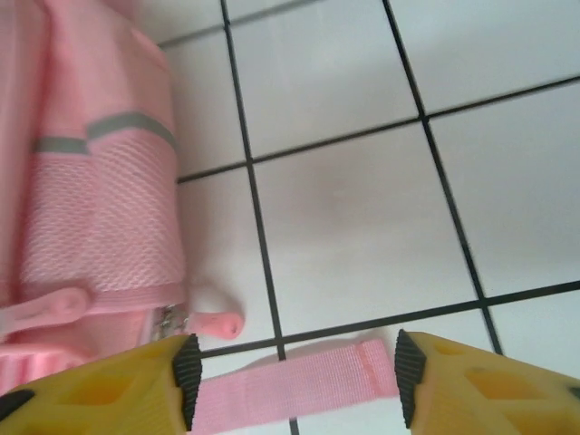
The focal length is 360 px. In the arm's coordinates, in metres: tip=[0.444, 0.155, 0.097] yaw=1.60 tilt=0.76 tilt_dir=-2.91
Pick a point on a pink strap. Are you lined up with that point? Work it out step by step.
Pink strap: pixel (299, 385)
Spot straight below the gripper: (331, 339)
Gap right in the image: about -0.017 m
Gap up in the image: about -0.022 m
Image right, in the arm's axes = (cos(yaw), sin(yaw)) = (cos(1.60), sin(1.60)) = (-0.029, 1.000)
Image up, in the arm's axes = (-sin(yaw), cos(yaw)) = (-1.000, -0.029)
Move = gap right * image right + gap up * image up = -0.017 * (-0.029, 1.000) + (-0.022) * (-1.000, -0.029) = (0.022, -0.016) m
Goal = tip + move = (0.444, 0.155) + (0.022, -0.016) = (0.466, 0.139) m
Length of the move = sqrt(0.022^2 + (-0.016)^2) = 0.027 m
Lined up (within 0.02 m)? 0.027 >= 0.02, so no
